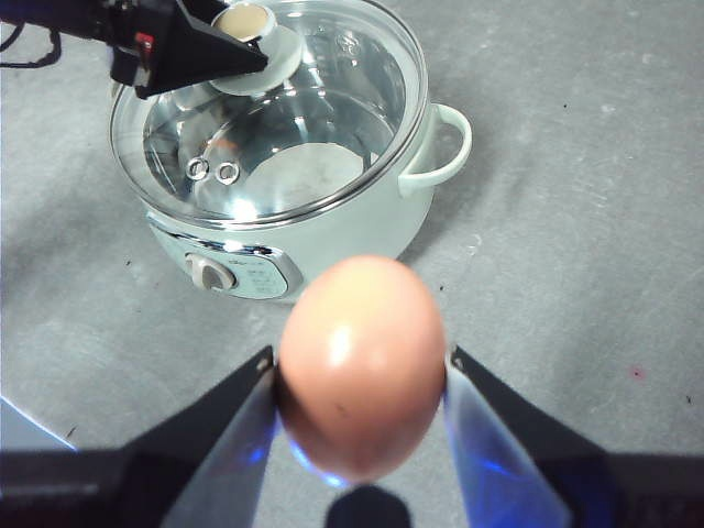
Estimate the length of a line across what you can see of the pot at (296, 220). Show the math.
Physical size ≈ 23.5 cm
Opposite edges: (150, 228), (425, 60)
Size in pixels = √((425 − 150)² + (228 − 60)²) = 322 px
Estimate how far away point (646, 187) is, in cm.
45.1
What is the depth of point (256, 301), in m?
0.447
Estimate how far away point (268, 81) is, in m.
0.336
